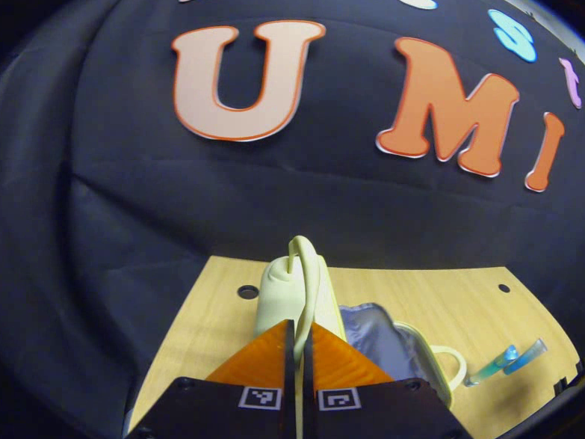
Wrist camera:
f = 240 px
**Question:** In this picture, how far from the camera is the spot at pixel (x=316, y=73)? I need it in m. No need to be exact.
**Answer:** 0.39

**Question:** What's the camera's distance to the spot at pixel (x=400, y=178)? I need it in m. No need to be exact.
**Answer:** 0.52

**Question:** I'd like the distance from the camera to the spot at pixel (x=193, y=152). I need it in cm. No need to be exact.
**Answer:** 49

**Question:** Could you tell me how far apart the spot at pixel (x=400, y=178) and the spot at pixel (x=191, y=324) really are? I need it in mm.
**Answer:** 608

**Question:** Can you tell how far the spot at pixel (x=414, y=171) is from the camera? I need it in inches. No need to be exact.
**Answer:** 20

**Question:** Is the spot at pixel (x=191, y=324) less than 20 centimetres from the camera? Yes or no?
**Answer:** No

